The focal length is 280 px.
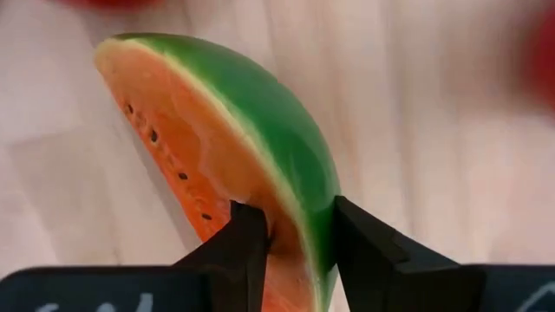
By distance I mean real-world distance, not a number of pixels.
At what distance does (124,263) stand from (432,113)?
0.636 ft

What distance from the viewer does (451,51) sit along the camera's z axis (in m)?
0.137

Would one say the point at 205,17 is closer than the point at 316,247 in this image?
No

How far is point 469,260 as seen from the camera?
0.539 feet

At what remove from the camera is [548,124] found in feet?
0.474

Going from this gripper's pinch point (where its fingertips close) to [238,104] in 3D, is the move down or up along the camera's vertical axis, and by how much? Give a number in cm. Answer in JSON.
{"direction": "up", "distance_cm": 3.2}

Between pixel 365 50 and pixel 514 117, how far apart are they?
8.6 centimetres

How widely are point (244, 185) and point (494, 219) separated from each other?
0.155m

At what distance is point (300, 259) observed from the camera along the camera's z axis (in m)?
0.082

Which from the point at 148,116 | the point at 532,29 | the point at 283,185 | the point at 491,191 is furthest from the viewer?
the point at 491,191

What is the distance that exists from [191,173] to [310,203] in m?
0.044

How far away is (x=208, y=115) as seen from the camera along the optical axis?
77 millimetres

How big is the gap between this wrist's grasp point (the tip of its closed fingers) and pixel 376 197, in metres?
0.065

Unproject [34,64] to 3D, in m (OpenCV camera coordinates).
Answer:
(-0.122, -0.047, 0.142)

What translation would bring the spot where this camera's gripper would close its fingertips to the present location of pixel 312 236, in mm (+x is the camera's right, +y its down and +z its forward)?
(0, 4, -30)

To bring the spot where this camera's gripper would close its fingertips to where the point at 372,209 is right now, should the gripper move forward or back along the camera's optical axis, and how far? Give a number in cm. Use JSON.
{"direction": "forward", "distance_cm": 4.8}

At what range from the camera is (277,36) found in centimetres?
13.7

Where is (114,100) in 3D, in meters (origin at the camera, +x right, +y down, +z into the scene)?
(-0.084, -0.029, 0.146)

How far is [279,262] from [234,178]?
3.0cm

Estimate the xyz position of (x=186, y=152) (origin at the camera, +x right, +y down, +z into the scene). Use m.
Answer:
(-0.030, -0.001, 0.094)

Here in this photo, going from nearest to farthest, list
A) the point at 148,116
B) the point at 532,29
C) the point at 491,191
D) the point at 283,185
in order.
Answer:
the point at 283,185 → the point at 148,116 → the point at 532,29 → the point at 491,191

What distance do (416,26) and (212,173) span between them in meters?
0.120

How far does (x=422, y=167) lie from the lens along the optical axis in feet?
0.496

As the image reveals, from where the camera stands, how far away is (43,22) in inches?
5.40

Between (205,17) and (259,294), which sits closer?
(259,294)

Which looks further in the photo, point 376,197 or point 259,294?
point 376,197

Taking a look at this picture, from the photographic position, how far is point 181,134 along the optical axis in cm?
9.0
